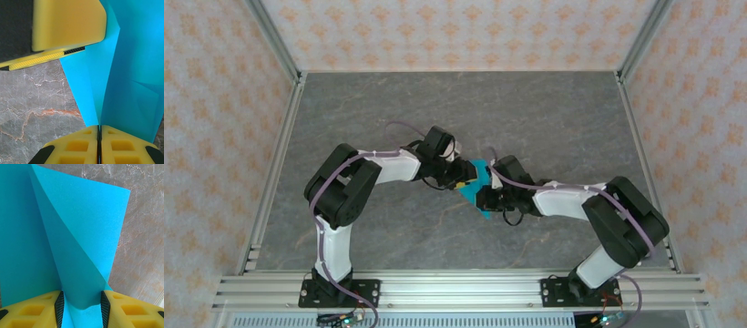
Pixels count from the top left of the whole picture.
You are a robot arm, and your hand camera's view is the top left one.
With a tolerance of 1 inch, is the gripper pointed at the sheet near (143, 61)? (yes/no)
no
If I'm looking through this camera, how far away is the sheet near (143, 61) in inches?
3.1 inches
